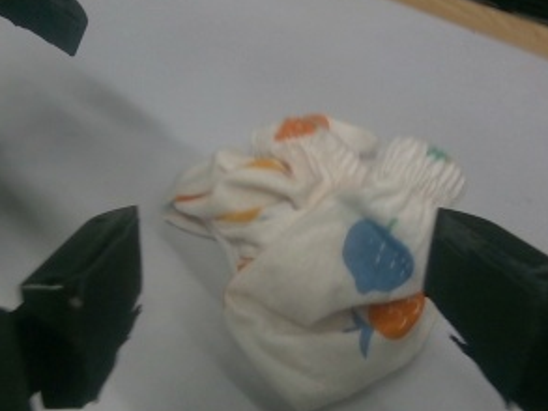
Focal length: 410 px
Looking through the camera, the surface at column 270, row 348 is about 5.9 inches away.
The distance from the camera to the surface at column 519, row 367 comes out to 2.8 inches.
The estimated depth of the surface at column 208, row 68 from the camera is 11.3 inches.
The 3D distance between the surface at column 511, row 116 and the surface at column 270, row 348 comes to 8.9 inches.
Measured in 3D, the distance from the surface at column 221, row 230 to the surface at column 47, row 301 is 4.3 inches.
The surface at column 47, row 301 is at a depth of 2.4 inches.
